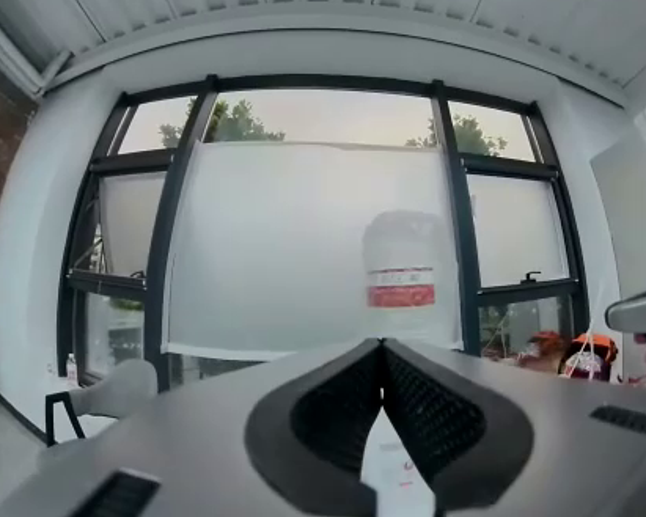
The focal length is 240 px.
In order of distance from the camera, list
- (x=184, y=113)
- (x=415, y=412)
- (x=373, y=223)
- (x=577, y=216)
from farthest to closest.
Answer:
1. (x=184, y=113)
2. (x=577, y=216)
3. (x=373, y=223)
4. (x=415, y=412)

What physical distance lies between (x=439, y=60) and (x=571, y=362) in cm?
210.2

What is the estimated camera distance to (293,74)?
140.0 centimetres

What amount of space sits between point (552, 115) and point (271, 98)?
7.016 feet

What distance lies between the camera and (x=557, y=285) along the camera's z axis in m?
1.018

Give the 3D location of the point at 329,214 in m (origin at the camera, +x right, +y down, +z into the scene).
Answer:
(0.030, -0.236, 1.263)

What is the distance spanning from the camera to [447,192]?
1.201 meters

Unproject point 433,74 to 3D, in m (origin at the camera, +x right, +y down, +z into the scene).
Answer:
(0.722, -1.289, 1.226)

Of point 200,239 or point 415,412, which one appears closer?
point 415,412

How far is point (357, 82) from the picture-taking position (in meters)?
1.362

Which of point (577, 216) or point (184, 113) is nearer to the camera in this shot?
point (577, 216)

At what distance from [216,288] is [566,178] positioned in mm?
2342

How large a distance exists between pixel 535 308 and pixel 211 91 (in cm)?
275.7

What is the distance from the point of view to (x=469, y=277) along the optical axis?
1072mm

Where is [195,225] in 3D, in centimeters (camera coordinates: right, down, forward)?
(-74.2, -17.4, 133.1)

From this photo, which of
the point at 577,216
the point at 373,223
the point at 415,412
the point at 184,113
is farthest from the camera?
the point at 184,113

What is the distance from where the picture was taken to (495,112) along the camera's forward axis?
1.303 m

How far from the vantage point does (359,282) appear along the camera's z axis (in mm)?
1199

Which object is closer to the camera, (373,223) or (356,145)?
(373,223)

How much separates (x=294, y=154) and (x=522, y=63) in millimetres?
1773

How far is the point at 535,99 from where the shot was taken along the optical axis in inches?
45.05

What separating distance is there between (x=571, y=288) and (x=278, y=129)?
7.152 feet

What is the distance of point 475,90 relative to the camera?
1249 mm
